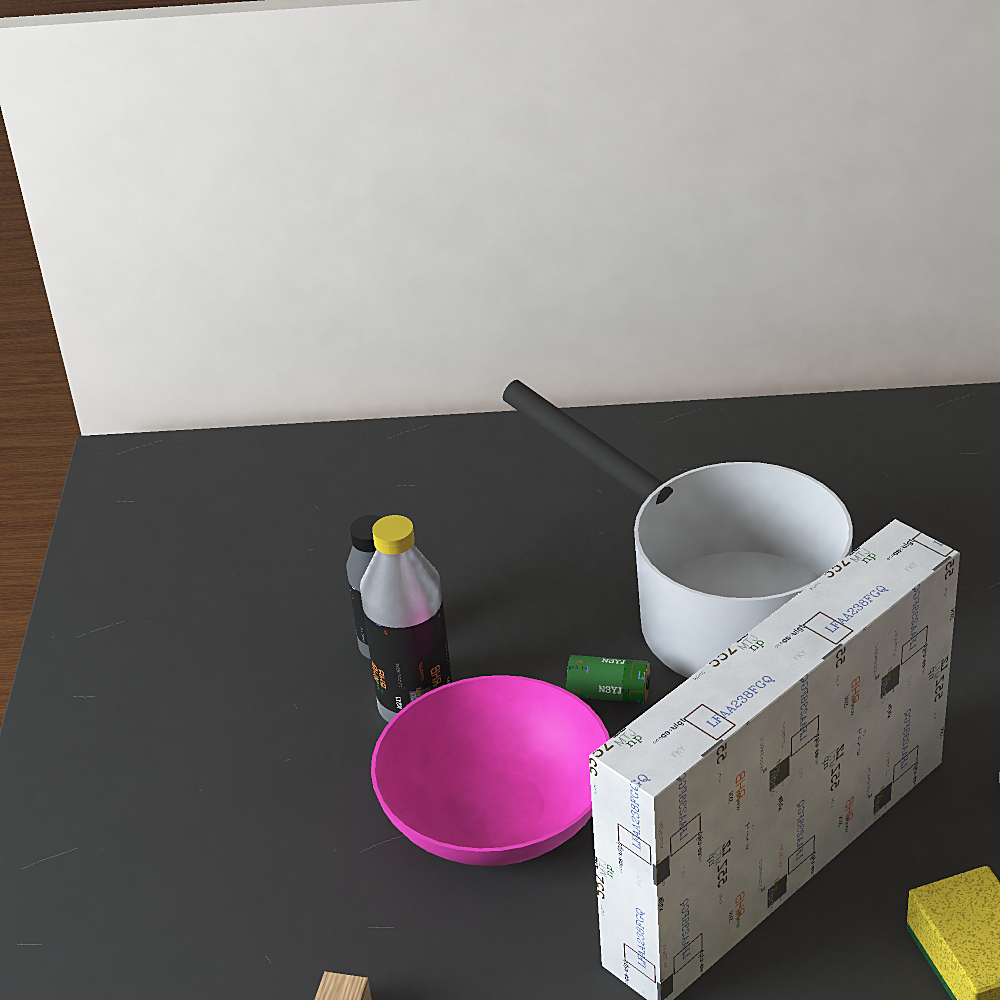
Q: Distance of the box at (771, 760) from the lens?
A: ~1.35 metres
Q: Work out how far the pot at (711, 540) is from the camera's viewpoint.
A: ~1.73 metres
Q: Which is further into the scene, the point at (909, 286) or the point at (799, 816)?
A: the point at (909, 286)
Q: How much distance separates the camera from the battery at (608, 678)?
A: ~1.60 metres
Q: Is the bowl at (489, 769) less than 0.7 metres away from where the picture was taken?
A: no
